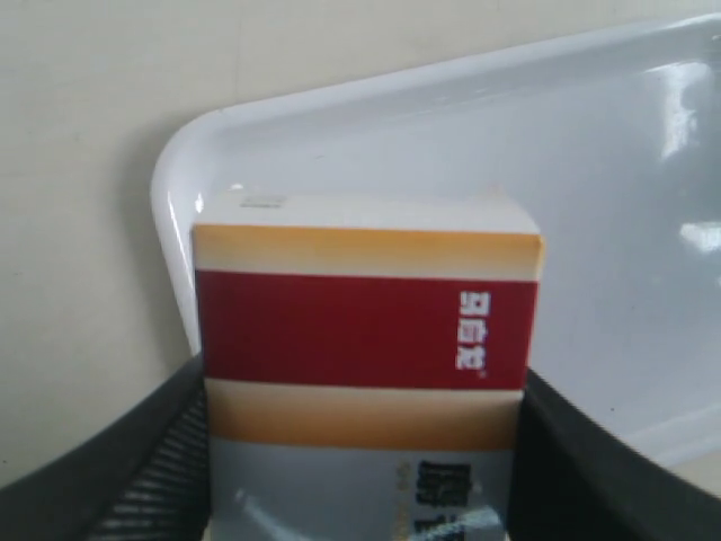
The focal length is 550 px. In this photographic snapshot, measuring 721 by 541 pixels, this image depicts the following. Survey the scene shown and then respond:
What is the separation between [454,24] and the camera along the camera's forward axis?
0.219 m

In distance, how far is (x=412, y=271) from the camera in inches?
3.70

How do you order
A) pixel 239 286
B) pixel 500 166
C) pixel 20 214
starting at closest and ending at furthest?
pixel 239 286, pixel 20 214, pixel 500 166

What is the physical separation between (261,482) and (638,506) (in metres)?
0.064

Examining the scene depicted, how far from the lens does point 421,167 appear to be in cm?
22.3

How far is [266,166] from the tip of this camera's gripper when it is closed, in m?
0.115

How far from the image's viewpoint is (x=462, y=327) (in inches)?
3.80

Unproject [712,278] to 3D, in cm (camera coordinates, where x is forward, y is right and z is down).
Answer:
(26.0, 16.4, 1.5)

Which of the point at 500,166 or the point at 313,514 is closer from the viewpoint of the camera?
the point at 313,514

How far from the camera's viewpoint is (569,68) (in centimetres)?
23.0

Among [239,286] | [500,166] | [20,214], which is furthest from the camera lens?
[500,166]

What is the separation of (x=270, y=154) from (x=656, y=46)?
168mm

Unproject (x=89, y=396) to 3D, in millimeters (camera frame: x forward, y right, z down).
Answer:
(209, -100, 56)

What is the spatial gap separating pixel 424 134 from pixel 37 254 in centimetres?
15.0

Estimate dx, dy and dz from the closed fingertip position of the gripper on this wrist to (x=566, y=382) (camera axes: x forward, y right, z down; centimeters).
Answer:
(13.1, 9.1, 3.0)

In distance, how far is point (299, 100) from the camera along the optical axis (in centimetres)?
20.1

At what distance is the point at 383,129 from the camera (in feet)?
0.713

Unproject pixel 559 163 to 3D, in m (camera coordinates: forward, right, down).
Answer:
(0.236, 0.085, -0.035)

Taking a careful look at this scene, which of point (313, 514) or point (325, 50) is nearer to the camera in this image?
point (313, 514)

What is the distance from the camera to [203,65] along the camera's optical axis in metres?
0.202

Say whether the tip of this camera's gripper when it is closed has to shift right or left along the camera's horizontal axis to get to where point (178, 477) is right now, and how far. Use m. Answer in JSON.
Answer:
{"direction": "left", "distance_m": 0.030}

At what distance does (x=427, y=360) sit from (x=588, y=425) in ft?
0.089

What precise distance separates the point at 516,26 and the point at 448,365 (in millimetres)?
173

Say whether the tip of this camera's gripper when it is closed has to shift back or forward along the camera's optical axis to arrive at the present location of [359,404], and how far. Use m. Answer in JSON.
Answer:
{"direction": "back", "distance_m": 0.020}

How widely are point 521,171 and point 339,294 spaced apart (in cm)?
16.0

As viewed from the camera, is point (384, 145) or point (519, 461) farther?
point (384, 145)

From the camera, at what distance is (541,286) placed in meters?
0.241
